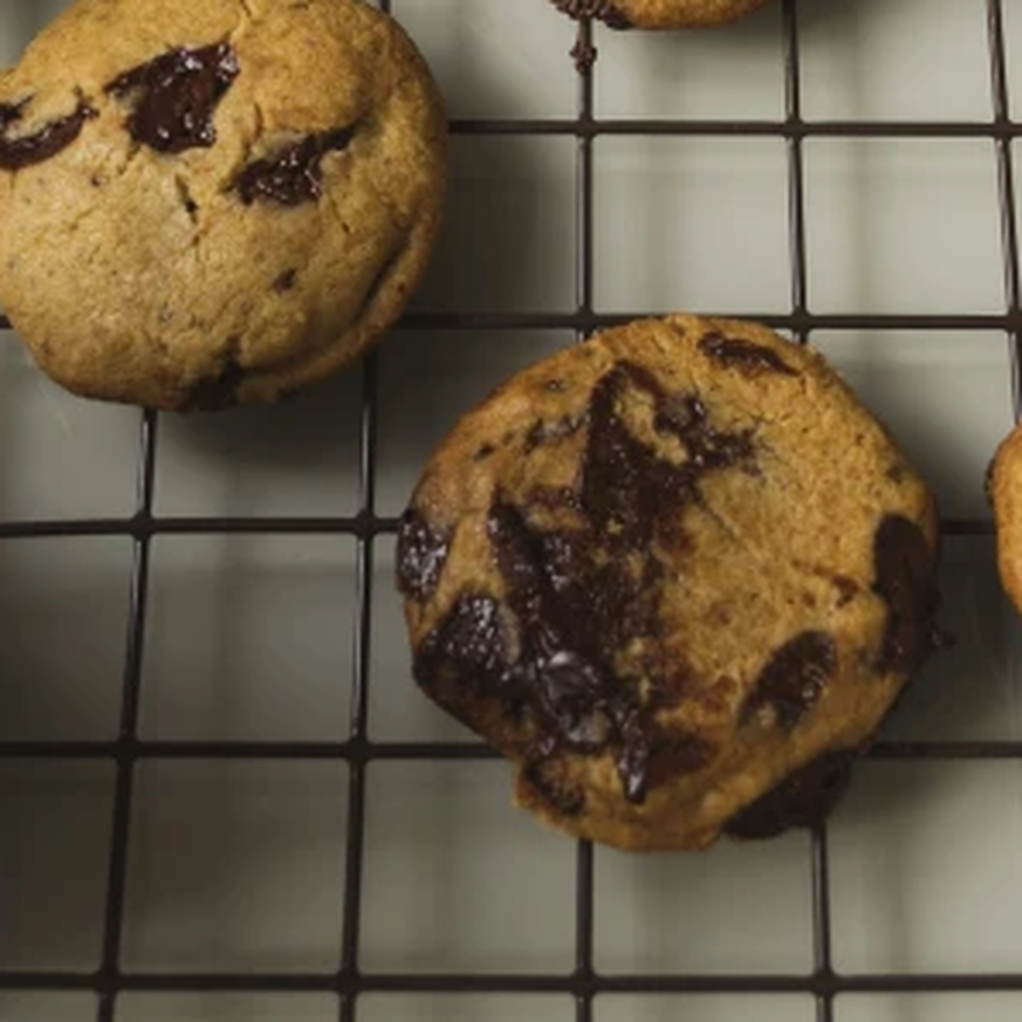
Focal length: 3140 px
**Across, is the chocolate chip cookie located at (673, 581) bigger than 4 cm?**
yes

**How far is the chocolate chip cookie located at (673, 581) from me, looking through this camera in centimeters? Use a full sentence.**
The depth at the chocolate chip cookie located at (673, 581) is 49.7 cm.

